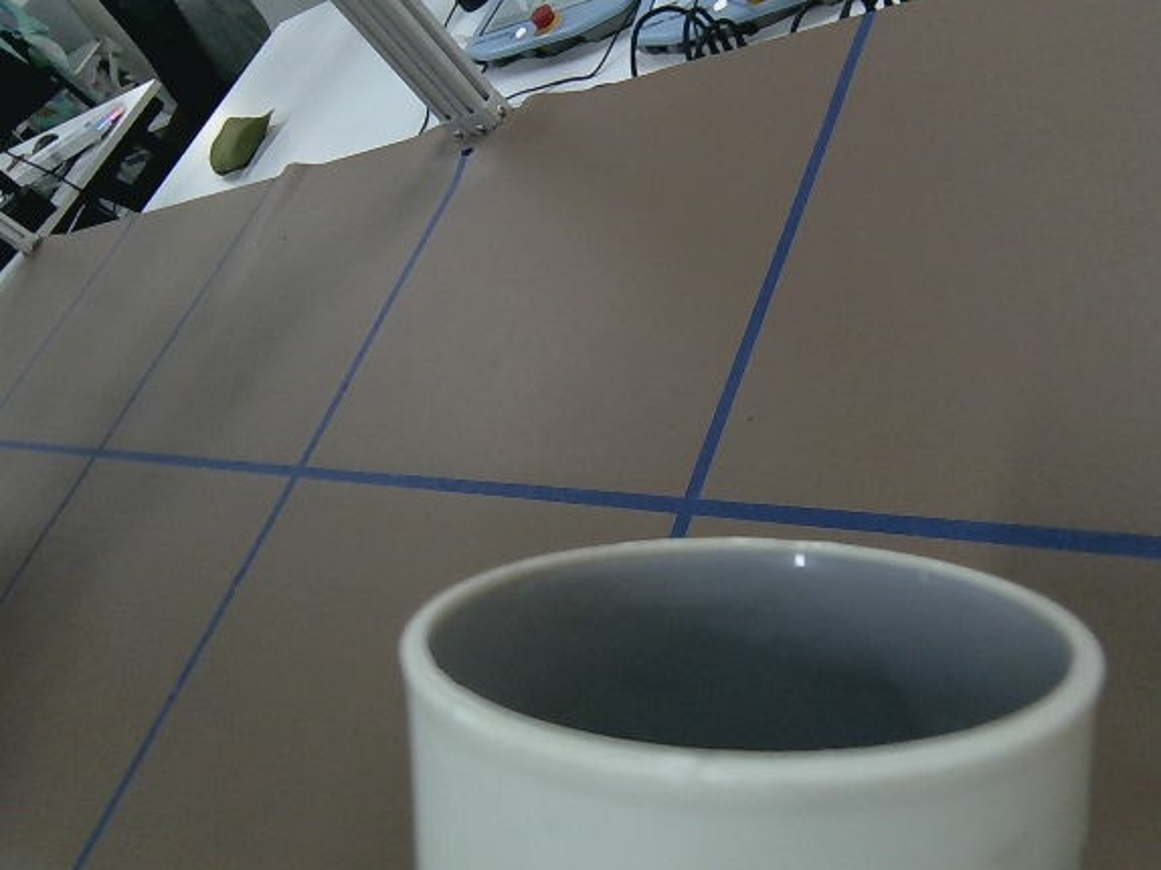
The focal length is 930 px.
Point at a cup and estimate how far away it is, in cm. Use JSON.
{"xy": [749, 759], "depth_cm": 8.7}
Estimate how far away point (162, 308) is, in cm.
118.6
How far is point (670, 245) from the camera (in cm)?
67.5
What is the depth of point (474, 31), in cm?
119.8
